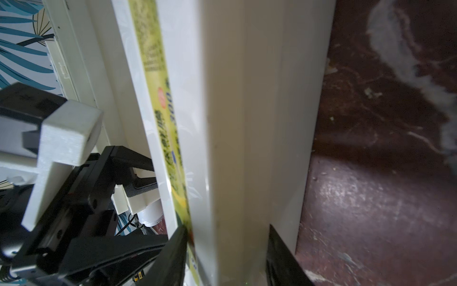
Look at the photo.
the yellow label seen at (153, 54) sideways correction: Left 1.1 in.
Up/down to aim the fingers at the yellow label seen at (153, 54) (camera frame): Up.
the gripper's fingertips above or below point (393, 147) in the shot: Below.
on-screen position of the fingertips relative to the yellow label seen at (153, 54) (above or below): Below.
